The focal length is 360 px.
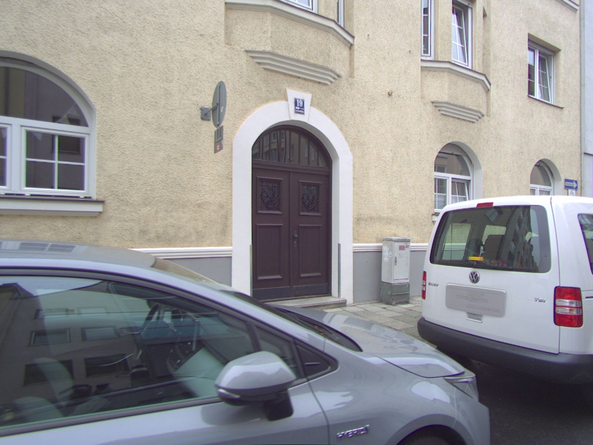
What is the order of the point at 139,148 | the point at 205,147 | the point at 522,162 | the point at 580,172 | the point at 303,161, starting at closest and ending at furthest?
the point at 139,148, the point at 205,147, the point at 303,161, the point at 522,162, the point at 580,172

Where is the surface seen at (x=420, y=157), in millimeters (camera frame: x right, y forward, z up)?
(2632, 7777, 1339)

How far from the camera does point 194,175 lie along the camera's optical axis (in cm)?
532

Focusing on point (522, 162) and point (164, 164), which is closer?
point (164, 164)

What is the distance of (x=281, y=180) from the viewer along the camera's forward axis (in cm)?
640

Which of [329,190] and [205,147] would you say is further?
[329,190]

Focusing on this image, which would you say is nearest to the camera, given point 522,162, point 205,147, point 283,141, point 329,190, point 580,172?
point 205,147

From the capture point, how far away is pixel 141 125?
4.94 m

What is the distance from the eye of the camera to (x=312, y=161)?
306 inches

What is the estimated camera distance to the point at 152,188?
16.6 ft

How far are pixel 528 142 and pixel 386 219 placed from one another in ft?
18.8

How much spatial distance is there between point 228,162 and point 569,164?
10.9 meters

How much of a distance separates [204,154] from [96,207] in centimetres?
162

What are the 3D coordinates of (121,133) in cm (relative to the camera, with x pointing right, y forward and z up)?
(-232, 482, 113)

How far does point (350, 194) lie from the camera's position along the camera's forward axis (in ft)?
22.1

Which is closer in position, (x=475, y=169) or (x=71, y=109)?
(x=71, y=109)

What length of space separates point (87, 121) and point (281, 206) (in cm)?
309

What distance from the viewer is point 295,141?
844 cm

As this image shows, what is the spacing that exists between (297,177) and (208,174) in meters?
1.67

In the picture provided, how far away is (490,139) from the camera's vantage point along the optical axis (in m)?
9.09

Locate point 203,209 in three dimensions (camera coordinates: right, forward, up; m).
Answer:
(-1.39, 5.41, 0.18)

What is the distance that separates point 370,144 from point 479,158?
3460mm

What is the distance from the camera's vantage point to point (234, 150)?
18.4 feet
